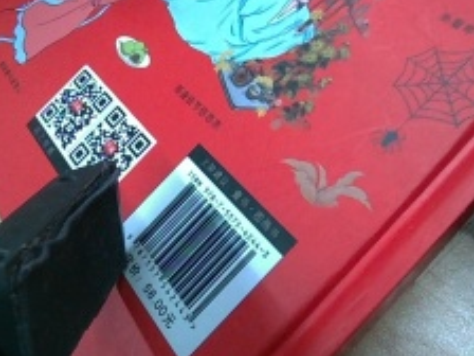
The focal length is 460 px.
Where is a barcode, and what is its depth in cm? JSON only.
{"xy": [197, 248], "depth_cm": 9.0}
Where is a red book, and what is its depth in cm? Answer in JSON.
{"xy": [314, 60], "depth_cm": 10.0}
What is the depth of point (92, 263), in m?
0.08
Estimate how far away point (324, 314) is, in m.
0.08
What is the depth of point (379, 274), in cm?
7.7
